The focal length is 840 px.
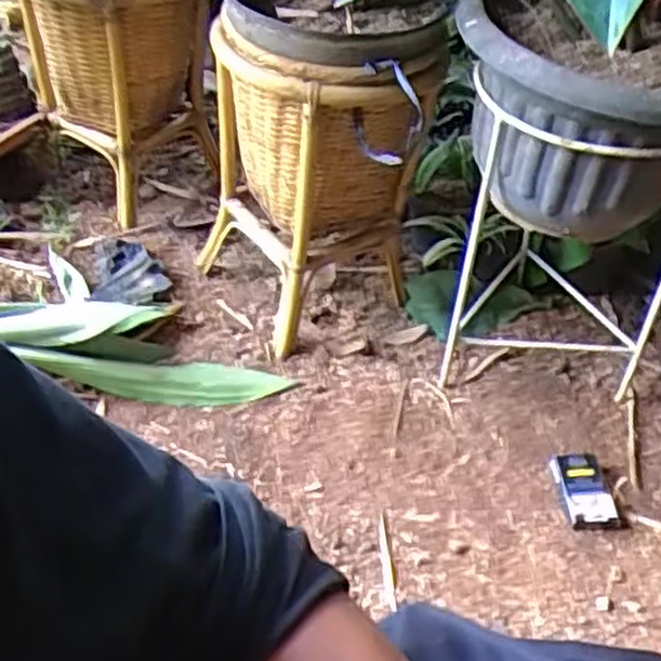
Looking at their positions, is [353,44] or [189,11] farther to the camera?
[189,11]

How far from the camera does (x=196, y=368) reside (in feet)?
3.71

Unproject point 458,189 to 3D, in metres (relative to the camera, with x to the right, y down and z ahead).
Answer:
(0.208, -0.230, 1.365)

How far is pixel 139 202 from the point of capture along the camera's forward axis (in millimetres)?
1460

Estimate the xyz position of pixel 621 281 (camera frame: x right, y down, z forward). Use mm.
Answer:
(452, -76, 1306)

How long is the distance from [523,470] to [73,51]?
855 mm

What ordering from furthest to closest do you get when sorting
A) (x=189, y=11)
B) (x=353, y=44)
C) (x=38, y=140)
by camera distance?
(x=38, y=140), (x=189, y=11), (x=353, y=44)

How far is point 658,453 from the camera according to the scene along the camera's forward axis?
3.631ft

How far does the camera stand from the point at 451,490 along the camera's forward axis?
3.400 ft

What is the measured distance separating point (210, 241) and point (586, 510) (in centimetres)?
66.8

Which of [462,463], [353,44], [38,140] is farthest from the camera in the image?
[38,140]

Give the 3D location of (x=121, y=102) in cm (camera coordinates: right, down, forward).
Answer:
(-31.4, -34.3, 124.5)

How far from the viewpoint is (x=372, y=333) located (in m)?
1.25

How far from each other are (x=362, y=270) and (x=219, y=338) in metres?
0.29

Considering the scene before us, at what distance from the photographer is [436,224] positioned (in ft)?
4.05

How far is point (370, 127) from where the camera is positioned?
3.151 ft

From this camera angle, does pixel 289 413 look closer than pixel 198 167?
Yes

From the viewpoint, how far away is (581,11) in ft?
1.76

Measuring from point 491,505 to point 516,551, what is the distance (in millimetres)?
66

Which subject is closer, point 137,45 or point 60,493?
point 60,493

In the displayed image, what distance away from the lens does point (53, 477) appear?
0.27 m

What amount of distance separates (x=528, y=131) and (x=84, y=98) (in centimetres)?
73.6

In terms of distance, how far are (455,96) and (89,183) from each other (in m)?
0.66
